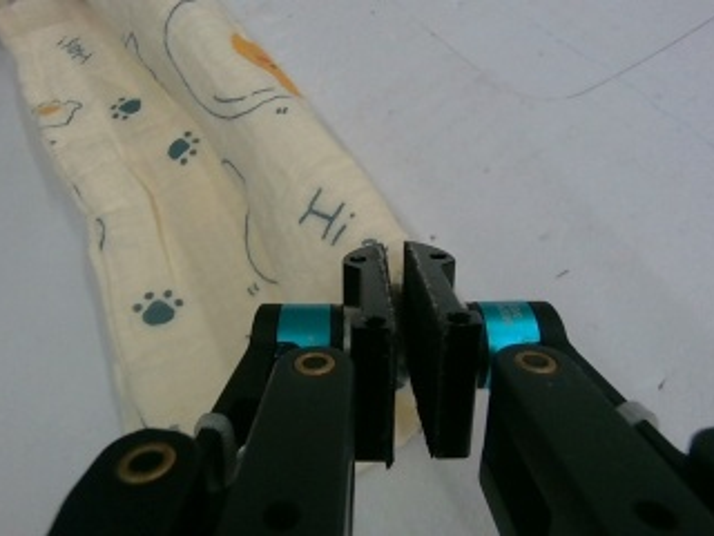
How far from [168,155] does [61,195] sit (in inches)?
2.05

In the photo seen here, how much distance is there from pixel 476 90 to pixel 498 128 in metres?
0.023

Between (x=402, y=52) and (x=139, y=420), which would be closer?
(x=139, y=420)

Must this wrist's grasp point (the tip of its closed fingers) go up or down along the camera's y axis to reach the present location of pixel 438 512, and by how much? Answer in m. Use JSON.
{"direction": "down", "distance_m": 0.060}

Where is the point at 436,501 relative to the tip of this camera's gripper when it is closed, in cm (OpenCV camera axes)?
(1.6, 5.8, 2.1)

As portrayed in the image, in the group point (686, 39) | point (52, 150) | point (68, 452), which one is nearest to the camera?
point (68, 452)

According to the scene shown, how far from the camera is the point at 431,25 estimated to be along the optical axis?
8.95 inches

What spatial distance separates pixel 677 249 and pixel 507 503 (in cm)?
12.7

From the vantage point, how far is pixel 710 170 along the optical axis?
6.66 inches

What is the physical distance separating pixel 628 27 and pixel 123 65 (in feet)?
0.797

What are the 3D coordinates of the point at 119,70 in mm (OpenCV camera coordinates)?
(-126, -104, 251)

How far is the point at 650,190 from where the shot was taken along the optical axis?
0.555 feet

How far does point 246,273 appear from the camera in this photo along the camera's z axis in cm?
17.8

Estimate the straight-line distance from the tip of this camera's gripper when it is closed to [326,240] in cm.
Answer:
3.9

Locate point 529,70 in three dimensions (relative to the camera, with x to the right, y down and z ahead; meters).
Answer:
(0.072, -0.083, 0.204)

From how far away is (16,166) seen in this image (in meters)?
0.228

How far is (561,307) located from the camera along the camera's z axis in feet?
0.507

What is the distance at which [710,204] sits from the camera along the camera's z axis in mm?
163

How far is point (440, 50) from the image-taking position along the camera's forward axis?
0.718 ft

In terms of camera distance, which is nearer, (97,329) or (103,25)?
(97,329)

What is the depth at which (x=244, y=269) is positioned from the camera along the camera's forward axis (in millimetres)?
179

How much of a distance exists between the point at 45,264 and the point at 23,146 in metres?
0.080

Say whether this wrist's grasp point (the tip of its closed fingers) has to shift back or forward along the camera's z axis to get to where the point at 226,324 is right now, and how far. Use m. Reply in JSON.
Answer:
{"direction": "forward", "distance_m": 0.057}

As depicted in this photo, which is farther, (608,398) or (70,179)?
(70,179)

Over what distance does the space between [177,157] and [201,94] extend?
0.108ft

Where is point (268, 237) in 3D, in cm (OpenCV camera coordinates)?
(-3.1, -1.1, 16.9)

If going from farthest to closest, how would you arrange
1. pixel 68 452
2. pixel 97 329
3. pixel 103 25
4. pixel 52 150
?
pixel 103 25
pixel 52 150
pixel 97 329
pixel 68 452
